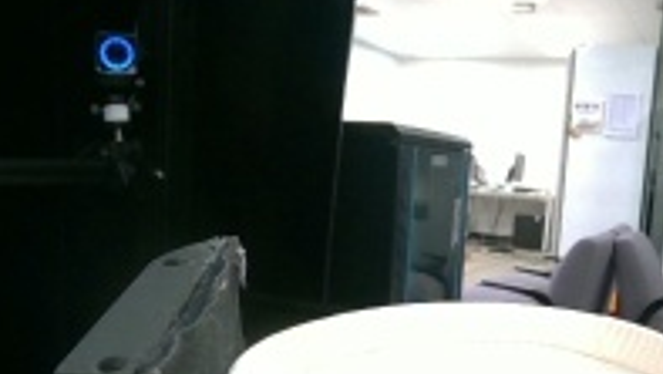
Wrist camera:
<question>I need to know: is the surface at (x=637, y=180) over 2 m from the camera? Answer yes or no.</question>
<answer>yes</answer>
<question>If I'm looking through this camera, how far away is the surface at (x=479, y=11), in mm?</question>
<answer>Its depth is about 5013 mm.</answer>
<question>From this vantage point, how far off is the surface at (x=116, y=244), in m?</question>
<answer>Roughly 1.420 m.</answer>
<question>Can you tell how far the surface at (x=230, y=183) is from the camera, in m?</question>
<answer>The depth is 1.406 m.</answer>
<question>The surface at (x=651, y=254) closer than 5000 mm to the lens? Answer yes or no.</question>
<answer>yes</answer>
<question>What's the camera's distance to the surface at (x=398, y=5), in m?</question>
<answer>The surface at (x=398, y=5) sits about 5.188 m away.</answer>
